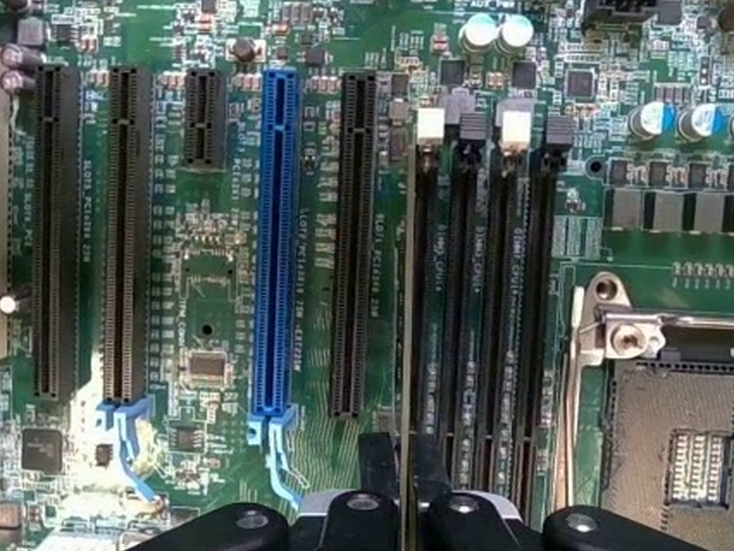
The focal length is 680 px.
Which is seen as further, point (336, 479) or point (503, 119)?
point (336, 479)

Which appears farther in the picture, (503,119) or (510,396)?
(510,396)

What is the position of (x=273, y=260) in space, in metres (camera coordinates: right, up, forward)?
(-0.024, 0.004, 0.176)

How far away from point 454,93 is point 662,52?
55 millimetres

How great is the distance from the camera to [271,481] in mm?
172

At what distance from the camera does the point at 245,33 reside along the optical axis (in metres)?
0.178

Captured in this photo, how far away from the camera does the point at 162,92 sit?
7.09 inches

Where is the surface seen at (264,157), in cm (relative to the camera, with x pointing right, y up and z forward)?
(-2.6, 3.0, 17.3)

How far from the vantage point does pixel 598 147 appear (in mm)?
179

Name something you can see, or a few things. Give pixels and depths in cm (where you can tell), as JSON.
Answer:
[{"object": "ram", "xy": [410, 357]}, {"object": "blue socket", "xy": [278, 240], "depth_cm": 17.5}, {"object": "bare processor socket", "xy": [698, 445], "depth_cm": 18.4}]

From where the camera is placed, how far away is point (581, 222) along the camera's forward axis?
0.181 metres

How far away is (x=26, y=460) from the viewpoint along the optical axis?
0.189 m

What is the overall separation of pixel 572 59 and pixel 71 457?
0.175 meters

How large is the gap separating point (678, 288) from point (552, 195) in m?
0.042

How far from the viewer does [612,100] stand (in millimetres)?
178

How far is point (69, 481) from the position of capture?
0.191 m

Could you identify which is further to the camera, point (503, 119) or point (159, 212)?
point (159, 212)
